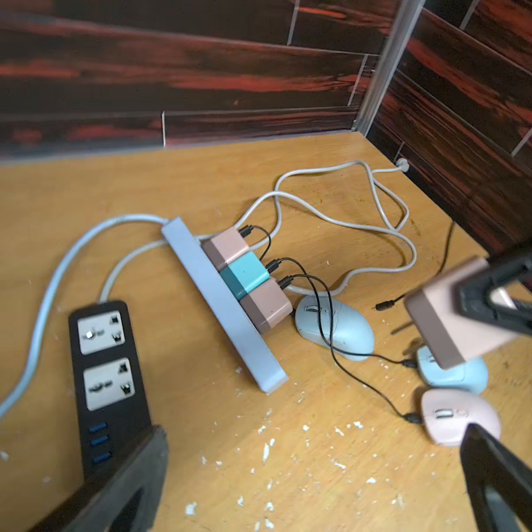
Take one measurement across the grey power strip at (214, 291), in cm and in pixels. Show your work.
Real span ≈ 22.0 cm
Edges: (168, 222), (277, 387)
Apparent span = √((277 - 168)² + (387 - 222)²) = 198 px
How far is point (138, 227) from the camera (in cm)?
39.7
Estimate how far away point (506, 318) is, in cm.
13.9
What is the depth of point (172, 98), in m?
0.484
